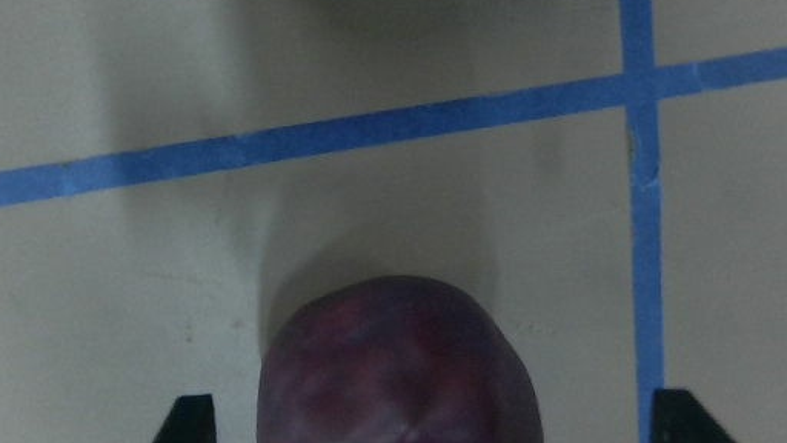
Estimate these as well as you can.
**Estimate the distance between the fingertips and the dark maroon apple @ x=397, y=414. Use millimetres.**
8

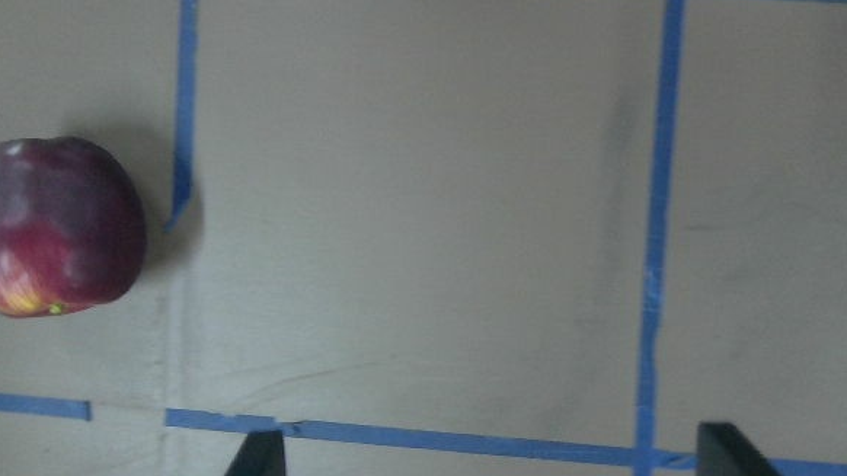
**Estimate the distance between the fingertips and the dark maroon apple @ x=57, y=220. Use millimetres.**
228

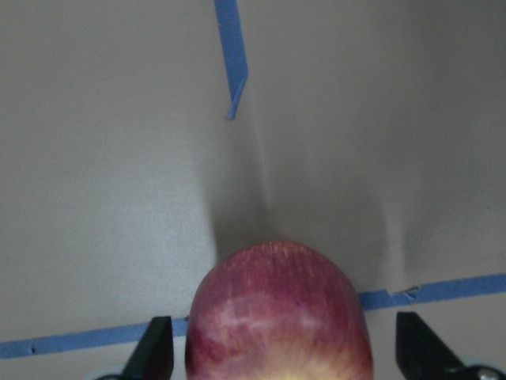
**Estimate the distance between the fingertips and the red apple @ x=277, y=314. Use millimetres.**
38

